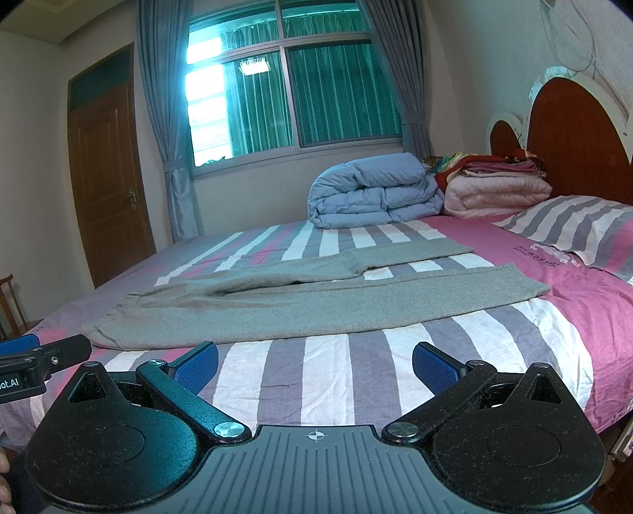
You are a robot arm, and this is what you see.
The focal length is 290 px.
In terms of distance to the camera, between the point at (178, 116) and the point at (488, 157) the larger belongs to the point at (178, 116).
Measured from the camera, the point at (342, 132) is 6.2 feet away.
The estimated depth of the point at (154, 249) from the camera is 6.1 feet.
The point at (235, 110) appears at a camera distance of 6.0 feet.
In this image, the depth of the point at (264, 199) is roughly 6.2 feet.
